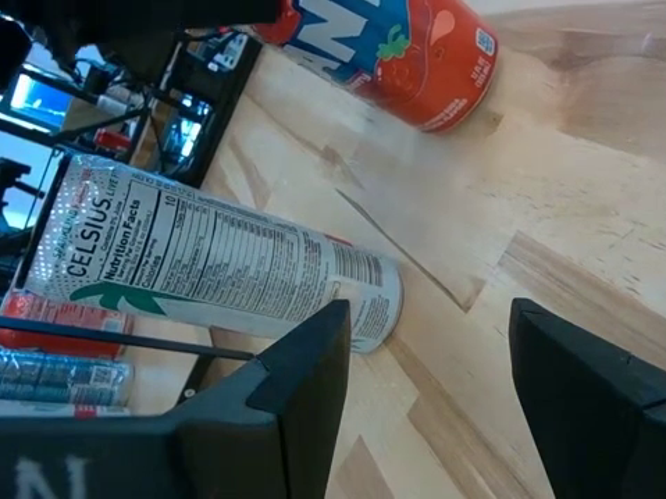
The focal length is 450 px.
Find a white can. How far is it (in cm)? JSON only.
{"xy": [152, 249], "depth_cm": 16.5}
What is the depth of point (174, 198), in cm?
17.3
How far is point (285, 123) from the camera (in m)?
0.472
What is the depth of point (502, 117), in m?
0.224
